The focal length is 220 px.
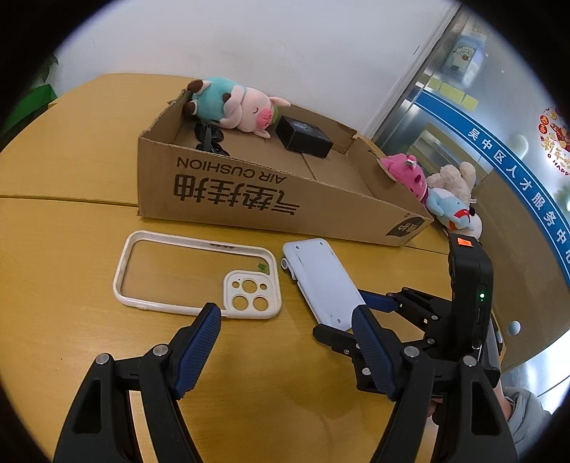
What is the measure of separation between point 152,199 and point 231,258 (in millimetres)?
95

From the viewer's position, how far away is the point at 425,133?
786 millimetres

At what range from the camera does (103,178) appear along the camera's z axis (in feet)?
0.619

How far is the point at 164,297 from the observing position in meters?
0.154

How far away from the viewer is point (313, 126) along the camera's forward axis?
45.8 centimetres

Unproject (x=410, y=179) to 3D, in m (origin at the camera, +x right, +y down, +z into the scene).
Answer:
(0.337, -0.184, 0.507)

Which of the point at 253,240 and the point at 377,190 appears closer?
the point at 253,240

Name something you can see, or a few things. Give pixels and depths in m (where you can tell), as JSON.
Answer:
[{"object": "plush pig", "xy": [238, 107], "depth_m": 0.323}, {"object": "desk", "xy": [72, 220]}, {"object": "small black box", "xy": [305, 136], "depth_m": 0.399}, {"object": "phone case", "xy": [199, 277], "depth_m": 0.180}]

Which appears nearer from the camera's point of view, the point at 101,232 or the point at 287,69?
the point at 101,232

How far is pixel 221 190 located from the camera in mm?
183

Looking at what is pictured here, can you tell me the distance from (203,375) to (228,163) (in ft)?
0.536

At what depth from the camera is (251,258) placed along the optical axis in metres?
0.217

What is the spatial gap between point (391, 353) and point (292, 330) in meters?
0.127

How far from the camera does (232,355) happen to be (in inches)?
5.96

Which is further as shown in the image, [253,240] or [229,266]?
[253,240]

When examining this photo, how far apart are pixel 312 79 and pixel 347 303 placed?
93.1cm

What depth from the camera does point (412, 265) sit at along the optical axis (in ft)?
1.176

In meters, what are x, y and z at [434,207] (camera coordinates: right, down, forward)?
(0.435, -0.117, 0.532)
